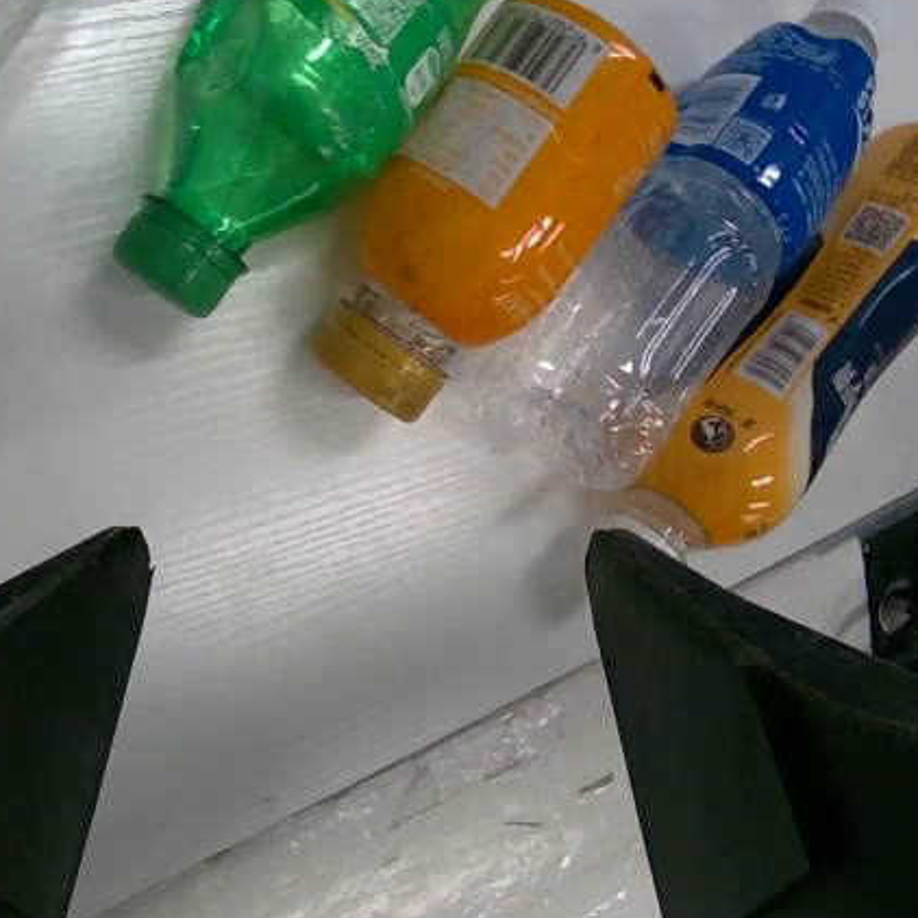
**Someone behind the camera has a finger on the green bottle seen at [336, 20]. Should I tell them to slide it right or left to reach the orange bottle seen at [549, 125]?
A. right
B. left**
A

**As the camera sees it, on which side, left or right, is the green bottle seen at [336, 20] free to be touched without a sideways swipe also catching the orange bottle seen at [549, 125]?
A. left
B. right**
A

